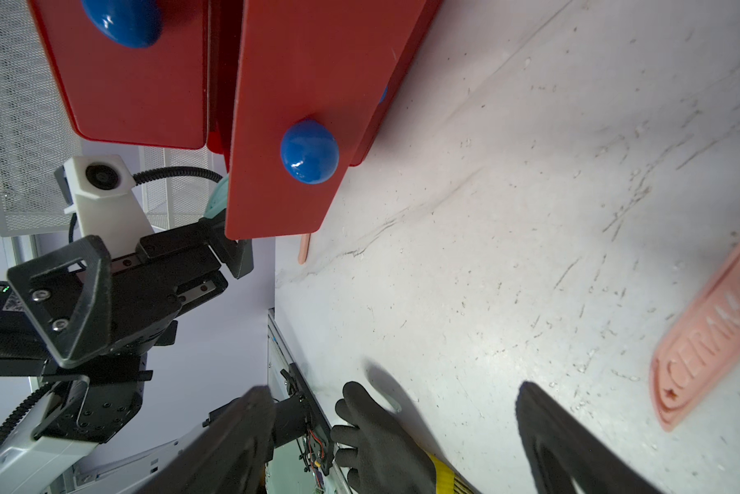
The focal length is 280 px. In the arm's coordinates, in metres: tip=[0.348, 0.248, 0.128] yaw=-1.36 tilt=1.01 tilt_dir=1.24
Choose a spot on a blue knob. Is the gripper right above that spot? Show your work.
Blue knob: pixel (308, 148)
Spot straight below the gripper: (548, 333)
Gap right in the picture ≈ -0.071 m
Gap up in the picture ≈ 0.097 m
Picture right, in the arm's axes = (cos(yaw), sin(yaw)) = (cos(-1.36), sin(-1.36)) = (0.209, -0.978)
Picture up, in the arm's axes = (-sin(yaw), cos(yaw)) = (0.978, 0.209)
Move = gap right × picture right + gap up × picture up = -0.071 × (0.209, -0.978) + 0.097 × (0.978, 0.209) = (0.080, 0.090) m
New position = tip + move = (0.348, 0.248) + (0.080, 0.090) = (0.428, 0.338) m
Distance to move = √(0.080² + 0.090²) = 0.120 m
Lined up (within 0.02 m)? 0.120 ≥ 0.02, so no
